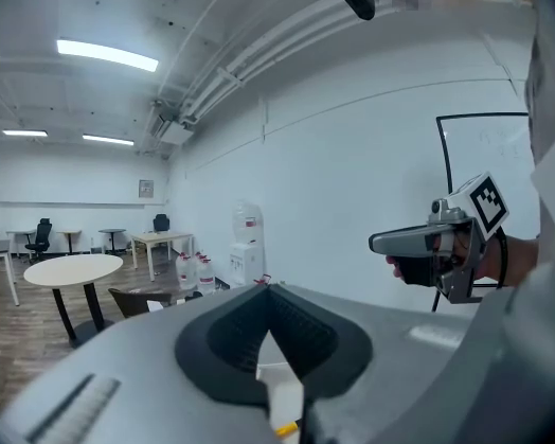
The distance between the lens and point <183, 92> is 197.8 centimeters.
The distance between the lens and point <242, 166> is 198.4 centimeters.
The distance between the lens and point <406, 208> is 96.0 centimeters.
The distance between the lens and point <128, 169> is 334.1 centimeters.
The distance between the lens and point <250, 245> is 176.9 centimeters.
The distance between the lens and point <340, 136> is 118.6 centimeters.
